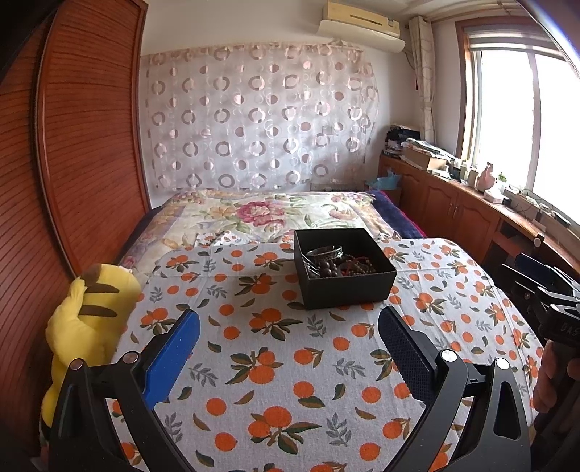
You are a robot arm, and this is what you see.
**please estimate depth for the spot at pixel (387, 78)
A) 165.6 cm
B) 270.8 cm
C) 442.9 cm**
A) 165.6 cm

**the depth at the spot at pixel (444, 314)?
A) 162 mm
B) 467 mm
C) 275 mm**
C) 275 mm

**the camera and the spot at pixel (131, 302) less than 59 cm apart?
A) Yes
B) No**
A) Yes

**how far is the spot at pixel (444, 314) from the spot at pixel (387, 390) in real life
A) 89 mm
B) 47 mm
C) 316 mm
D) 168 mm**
D) 168 mm

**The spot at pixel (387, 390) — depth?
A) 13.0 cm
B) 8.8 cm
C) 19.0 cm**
C) 19.0 cm

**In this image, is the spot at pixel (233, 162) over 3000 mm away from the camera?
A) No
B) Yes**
A) No

